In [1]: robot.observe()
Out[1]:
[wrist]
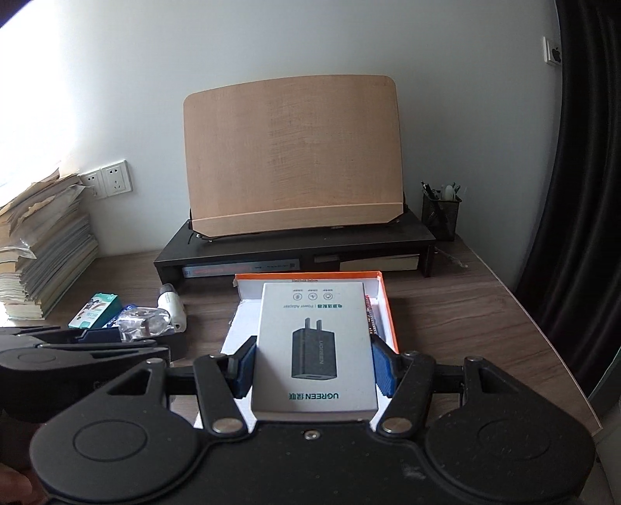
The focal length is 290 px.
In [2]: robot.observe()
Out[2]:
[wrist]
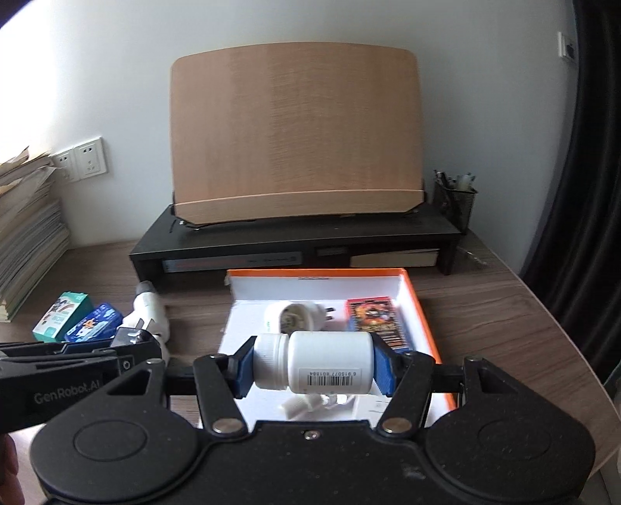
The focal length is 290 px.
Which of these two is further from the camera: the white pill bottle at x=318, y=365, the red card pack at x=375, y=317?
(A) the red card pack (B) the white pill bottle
A

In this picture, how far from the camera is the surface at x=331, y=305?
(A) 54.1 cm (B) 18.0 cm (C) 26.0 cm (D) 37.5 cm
D

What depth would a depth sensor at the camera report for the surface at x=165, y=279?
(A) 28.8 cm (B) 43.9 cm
B

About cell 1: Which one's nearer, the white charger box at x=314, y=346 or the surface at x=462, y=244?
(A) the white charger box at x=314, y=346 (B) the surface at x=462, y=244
A

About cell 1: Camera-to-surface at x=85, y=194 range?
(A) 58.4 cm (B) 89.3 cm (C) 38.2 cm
A

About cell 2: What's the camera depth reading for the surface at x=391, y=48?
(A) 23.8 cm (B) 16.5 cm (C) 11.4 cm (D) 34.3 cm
D

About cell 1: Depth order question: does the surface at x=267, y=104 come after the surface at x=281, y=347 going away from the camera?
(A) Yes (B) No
A

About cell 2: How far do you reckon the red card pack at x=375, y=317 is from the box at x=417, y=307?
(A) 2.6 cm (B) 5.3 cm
B

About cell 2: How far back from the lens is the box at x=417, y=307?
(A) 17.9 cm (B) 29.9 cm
B

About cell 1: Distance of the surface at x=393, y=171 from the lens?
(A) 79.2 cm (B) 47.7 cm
B

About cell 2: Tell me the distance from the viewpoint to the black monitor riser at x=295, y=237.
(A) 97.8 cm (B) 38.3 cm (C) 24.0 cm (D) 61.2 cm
B

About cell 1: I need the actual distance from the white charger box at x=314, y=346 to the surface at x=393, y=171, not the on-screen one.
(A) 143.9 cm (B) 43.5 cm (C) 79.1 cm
B

